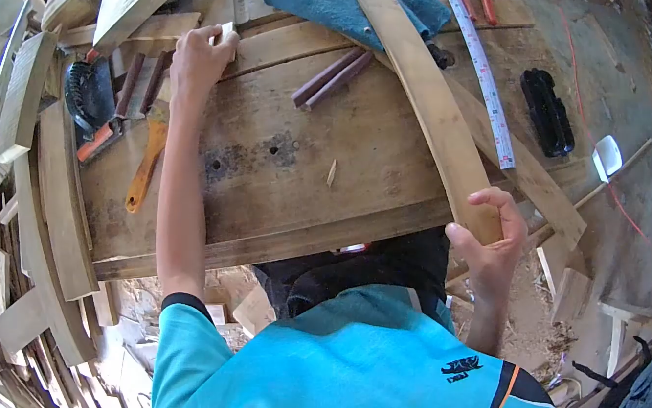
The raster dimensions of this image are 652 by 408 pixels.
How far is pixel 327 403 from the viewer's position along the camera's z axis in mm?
201

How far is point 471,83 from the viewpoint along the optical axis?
12.63 inches

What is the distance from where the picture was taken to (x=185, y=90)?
288 mm

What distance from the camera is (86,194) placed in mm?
360

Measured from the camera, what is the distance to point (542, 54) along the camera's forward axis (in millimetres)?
310

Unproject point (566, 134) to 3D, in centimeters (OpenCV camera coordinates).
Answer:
(31.4, -8.4, 28.9)

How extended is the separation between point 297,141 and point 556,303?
51.51 inches

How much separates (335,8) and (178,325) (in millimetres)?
391

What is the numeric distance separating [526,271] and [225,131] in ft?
4.179

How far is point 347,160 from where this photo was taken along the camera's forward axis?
329mm

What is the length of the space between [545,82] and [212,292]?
1.298 meters

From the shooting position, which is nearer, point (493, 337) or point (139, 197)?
point (493, 337)

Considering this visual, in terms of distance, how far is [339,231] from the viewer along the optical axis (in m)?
0.341

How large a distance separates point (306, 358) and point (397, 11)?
0.395m

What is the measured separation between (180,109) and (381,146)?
0.737ft

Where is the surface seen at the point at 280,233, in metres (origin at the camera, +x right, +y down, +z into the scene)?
(-0.052, 0.034, 0.342)

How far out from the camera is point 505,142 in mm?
284

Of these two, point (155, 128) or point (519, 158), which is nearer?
point (519, 158)

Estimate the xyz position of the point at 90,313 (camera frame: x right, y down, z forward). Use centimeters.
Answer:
(-128.9, 63.3, 121.4)

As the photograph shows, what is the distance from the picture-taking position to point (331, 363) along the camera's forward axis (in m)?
0.259

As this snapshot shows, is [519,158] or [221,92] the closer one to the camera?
[519,158]
